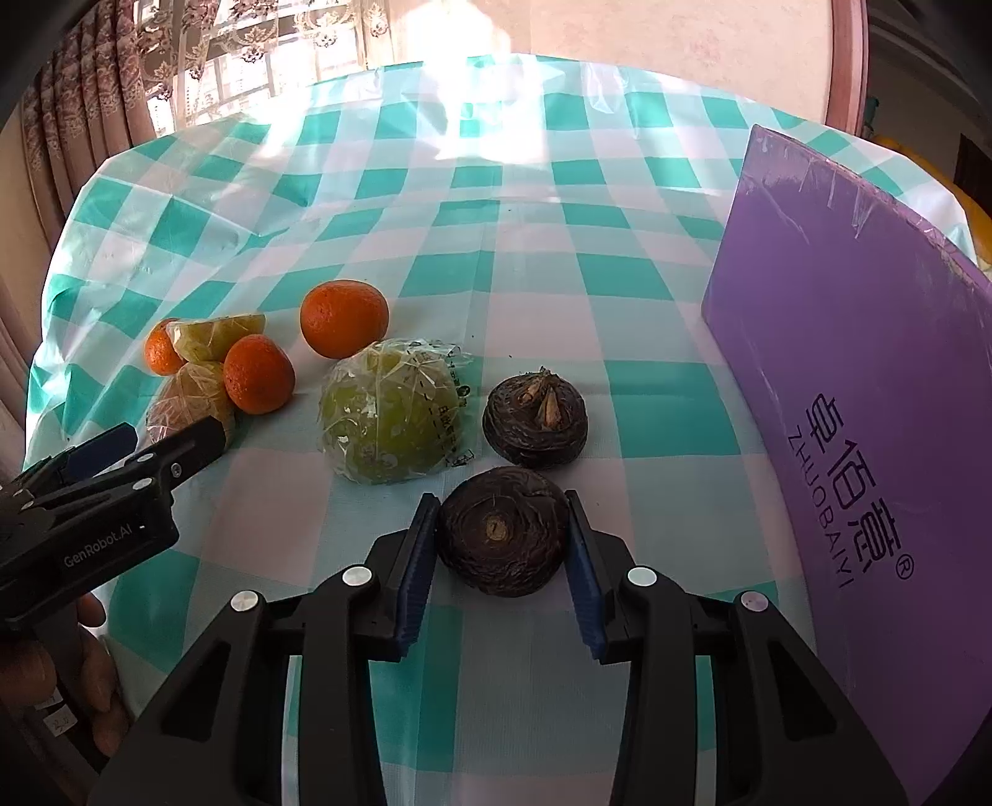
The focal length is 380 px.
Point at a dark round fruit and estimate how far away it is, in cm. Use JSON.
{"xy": [504, 521], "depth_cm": 10.3}
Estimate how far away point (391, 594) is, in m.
0.071
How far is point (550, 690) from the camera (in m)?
0.091
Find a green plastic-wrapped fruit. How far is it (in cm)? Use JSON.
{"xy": [390, 401], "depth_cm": 12.2}
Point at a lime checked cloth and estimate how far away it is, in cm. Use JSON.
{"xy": [535, 211], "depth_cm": 30.8}
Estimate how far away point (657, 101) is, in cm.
34.1
